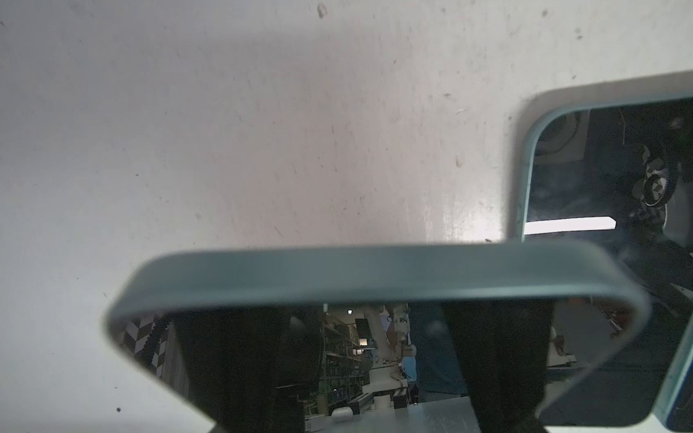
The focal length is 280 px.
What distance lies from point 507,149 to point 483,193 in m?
0.017

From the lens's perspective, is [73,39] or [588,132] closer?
[588,132]

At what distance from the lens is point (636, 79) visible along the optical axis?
8.6cm

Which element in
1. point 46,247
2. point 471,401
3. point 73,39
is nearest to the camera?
point 471,401

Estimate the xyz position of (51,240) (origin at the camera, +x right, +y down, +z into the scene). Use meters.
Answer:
(-0.142, 0.011, 0.143)

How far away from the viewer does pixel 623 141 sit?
0.286ft

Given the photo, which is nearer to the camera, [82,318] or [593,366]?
[593,366]

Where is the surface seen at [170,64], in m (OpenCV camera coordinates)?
(-0.064, -0.051, 0.109)

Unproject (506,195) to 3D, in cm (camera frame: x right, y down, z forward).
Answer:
(6.2, -0.7, 10.3)

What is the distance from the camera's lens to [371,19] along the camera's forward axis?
0.307ft

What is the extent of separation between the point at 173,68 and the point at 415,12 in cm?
8.8

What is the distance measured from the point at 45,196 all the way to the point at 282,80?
0.123m

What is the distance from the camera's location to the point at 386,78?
98mm

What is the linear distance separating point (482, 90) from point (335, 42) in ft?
0.171

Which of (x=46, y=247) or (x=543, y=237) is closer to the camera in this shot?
(x=543, y=237)

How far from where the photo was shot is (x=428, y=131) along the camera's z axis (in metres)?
0.101

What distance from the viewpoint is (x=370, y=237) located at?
0.117 meters

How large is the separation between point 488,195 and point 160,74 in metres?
0.130

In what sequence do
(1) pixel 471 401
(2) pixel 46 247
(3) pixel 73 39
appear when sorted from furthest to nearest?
(2) pixel 46 247, (3) pixel 73 39, (1) pixel 471 401

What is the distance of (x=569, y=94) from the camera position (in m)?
0.090

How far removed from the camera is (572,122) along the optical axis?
88mm

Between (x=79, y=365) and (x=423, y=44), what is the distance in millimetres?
244

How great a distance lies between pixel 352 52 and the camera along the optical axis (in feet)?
0.319
